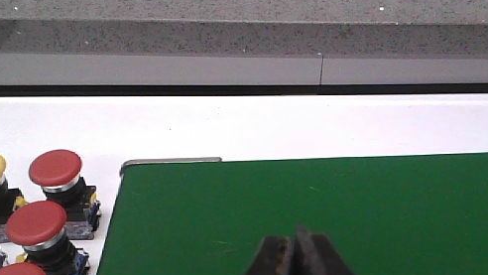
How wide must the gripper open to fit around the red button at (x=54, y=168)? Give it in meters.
0.036 m
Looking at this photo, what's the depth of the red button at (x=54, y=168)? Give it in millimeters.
372 mm
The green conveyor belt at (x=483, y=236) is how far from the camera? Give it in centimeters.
34.2 cm
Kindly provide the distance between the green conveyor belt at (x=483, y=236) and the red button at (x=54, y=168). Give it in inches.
12.6 in
